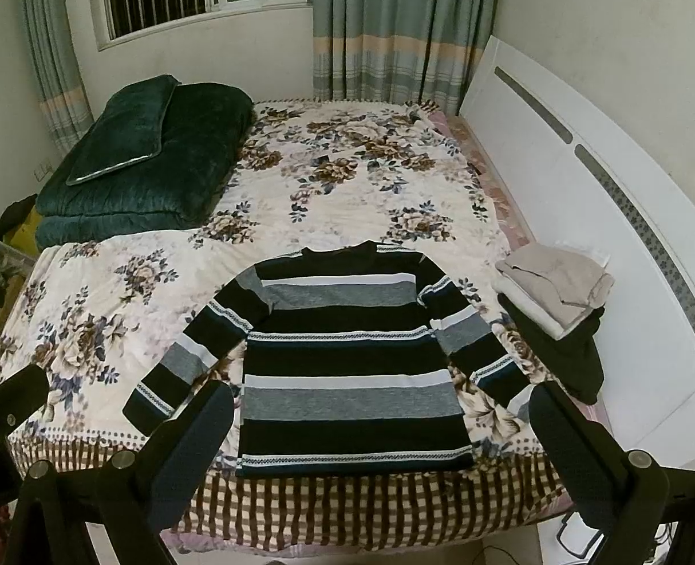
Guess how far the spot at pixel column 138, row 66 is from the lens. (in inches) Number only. 58.9
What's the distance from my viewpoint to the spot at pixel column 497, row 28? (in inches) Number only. 49.8
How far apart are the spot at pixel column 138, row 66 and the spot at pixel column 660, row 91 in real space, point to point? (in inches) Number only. 93.3
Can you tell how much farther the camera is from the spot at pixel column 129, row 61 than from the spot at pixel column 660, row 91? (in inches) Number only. 37.6
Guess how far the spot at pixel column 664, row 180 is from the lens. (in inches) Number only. 21.4
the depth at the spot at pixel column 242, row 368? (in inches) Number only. 29.9
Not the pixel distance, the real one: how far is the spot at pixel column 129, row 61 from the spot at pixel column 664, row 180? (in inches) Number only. 97.1
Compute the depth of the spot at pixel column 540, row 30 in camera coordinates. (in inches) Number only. 37.4
